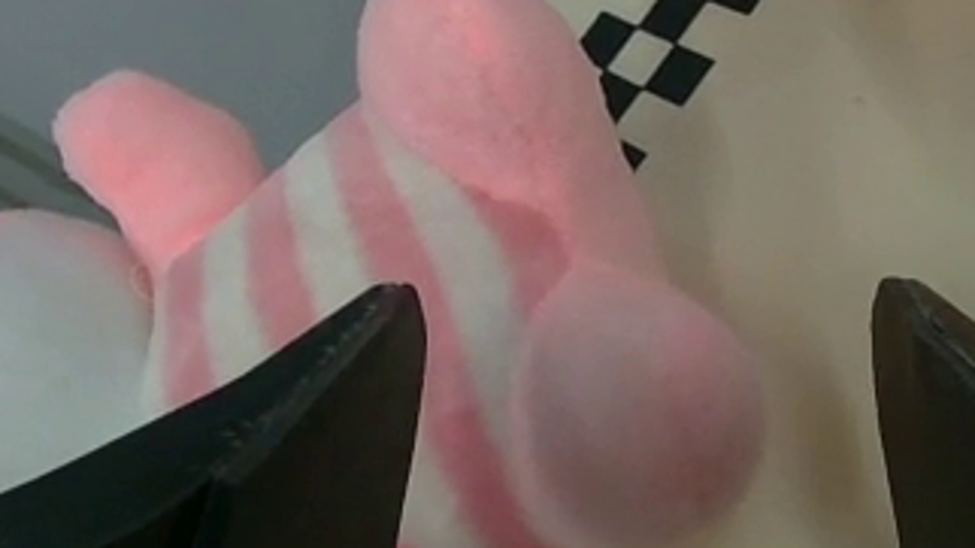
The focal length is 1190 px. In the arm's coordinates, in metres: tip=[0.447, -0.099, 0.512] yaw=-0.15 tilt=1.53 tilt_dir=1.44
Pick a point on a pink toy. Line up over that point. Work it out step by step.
Pink toy: at (591, 428)
Spot straight below the gripper: (738, 395)
Offset right in the picture ~ -0.017 m
Offset up in the picture ~ -0.006 m
Picture right, in the arm's axes = (cos(yaw), sin(yaw)) = (cos(-0.15), sin(-0.15)) = (0.989, -0.149)
Picture up, in the arm's axes = (-sin(yaw), cos(yaw)) = (0.149, 0.989)
Move = offset right * picture right + offset up * picture up = -0.017 * (0.989, -0.149) + (-0.006) * (0.149, 0.989) = (-0.018, -0.003) m
Target = tip + move = (0.447, -0.099) + (-0.018, -0.003) = (0.429, -0.102) m
Length of the move = sqrt((-0.018)**2 + (-0.003)**2) = 0.018 m
Lined up before the move (within 0.02 m)? 0.018 < 0.02, so yes
